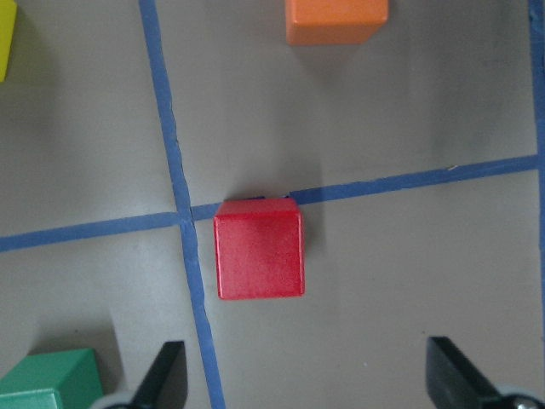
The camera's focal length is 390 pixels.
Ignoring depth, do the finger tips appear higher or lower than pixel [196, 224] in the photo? lower
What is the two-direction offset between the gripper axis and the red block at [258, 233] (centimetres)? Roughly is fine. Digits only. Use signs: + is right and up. (-2, 4)
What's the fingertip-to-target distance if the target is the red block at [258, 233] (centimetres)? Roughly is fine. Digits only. 7
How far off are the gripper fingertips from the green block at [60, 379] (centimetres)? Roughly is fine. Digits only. 17
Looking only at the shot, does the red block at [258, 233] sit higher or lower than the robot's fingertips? higher
